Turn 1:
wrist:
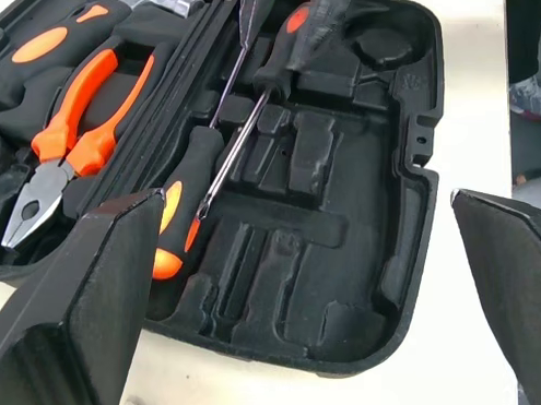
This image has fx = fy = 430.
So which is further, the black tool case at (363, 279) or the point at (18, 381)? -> the black tool case at (363, 279)
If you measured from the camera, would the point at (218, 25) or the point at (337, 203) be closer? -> the point at (337, 203)
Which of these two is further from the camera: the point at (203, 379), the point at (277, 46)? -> the point at (277, 46)
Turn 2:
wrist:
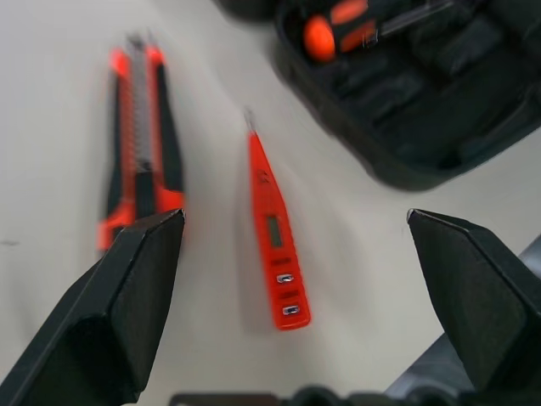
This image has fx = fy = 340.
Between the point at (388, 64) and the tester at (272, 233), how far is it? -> 132 mm
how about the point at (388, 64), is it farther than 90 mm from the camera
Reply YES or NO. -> YES
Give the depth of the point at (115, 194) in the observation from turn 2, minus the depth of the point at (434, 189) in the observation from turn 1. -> -40 mm
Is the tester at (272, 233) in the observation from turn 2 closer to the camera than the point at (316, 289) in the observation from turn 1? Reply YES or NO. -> YES
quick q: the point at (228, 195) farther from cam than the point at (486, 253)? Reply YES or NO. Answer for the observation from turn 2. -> YES
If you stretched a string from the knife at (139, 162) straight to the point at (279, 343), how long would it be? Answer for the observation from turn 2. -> 110 mm
